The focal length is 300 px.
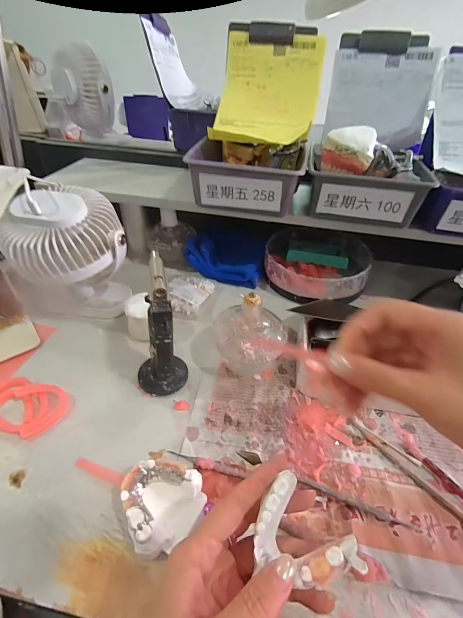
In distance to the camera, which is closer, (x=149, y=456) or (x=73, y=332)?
(x=149, y=456)

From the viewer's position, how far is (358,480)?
296mm

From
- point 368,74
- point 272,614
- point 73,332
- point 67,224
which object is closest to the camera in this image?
point 272,614

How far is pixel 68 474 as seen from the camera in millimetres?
291

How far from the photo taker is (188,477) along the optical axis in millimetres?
270

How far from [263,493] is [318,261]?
0.428 meters

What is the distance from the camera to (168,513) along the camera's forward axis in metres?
0.259

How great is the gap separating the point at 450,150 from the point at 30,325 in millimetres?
653

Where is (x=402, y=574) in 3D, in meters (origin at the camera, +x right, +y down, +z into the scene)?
(0.141, 0.219, 0.246)

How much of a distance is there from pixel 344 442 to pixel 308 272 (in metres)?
0.306

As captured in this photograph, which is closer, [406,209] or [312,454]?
[312,454]

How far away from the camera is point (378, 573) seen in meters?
0.239

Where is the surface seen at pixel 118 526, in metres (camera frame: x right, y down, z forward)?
(-0.099, 0.189, 0.260)

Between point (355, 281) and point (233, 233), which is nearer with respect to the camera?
point (355, 281)

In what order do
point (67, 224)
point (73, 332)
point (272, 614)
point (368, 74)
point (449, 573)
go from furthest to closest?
point (368, 74), point (73, 332), point (67, 224), point (449, 573), point (272, 614)

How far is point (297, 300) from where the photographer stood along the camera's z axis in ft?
1.638

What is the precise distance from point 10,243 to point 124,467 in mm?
288

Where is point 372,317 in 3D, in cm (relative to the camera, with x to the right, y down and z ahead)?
(9.3, 0.6, 19.7)

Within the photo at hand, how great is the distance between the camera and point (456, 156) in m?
0.422

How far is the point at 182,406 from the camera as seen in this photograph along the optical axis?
0.348 m

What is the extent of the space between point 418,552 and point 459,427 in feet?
0.572

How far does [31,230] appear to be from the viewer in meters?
0.365

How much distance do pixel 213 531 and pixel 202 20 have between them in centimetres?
121.3
